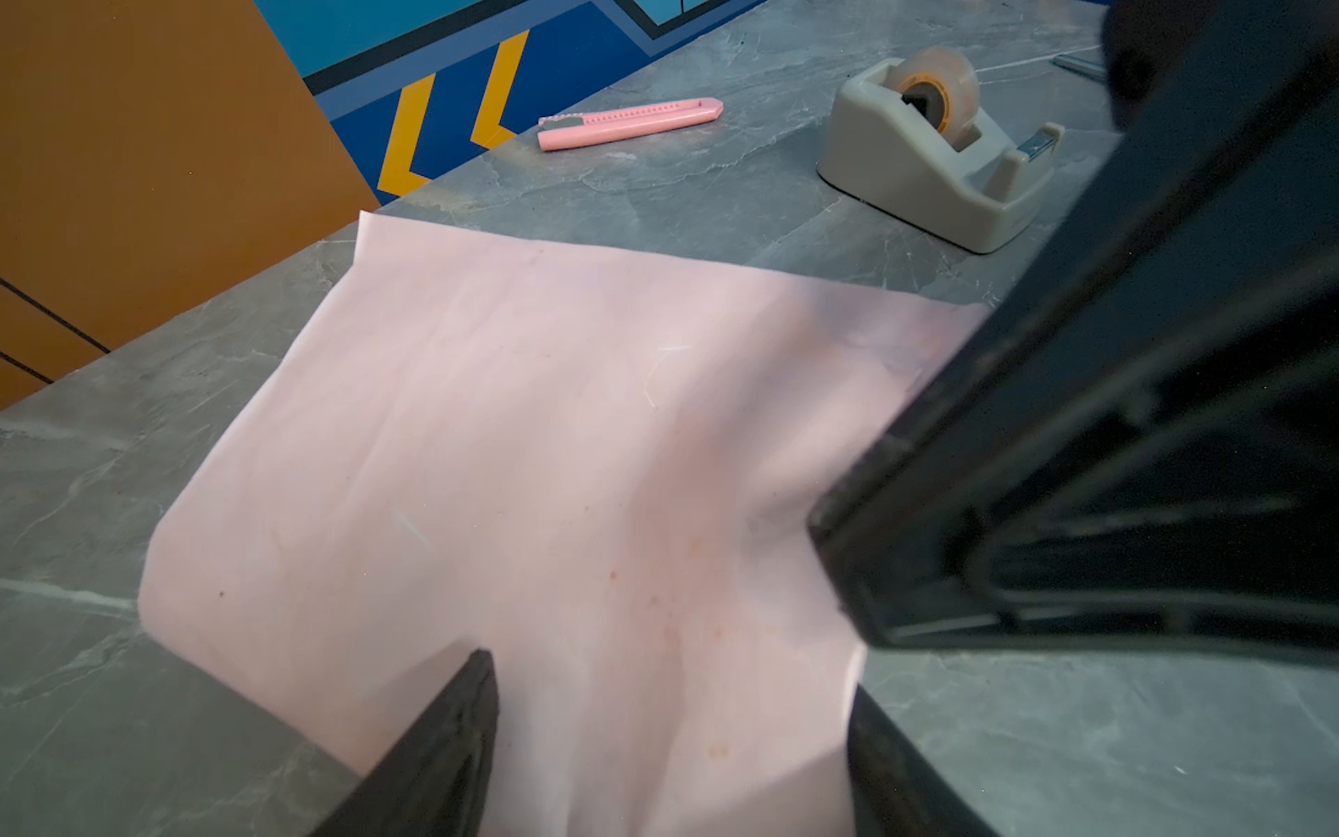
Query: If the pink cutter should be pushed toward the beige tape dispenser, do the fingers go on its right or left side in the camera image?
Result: left
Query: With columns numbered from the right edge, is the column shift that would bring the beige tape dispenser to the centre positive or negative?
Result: positive
